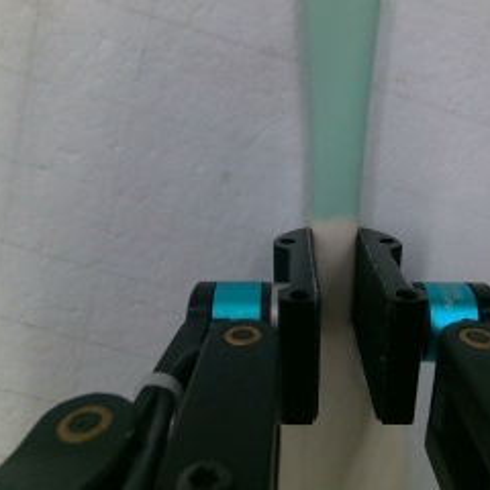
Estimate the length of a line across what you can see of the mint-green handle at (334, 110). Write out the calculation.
Actual size: about 1.2 cm
Edges: (309, 110), (366, 110)
Size in the image = 366 - 309 = 57 px
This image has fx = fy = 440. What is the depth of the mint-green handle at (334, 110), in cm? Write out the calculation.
Distance = focal length * actual size / size in the image = 440 * 1.2 / 57 = 9.3 cm
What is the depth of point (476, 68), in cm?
9.9
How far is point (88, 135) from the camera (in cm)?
10.2
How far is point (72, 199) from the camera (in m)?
0.10
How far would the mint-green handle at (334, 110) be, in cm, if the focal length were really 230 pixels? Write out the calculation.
Distance = focal length * actual size / size in the image = 230 * 1.2 / 57 = 4.8 cm
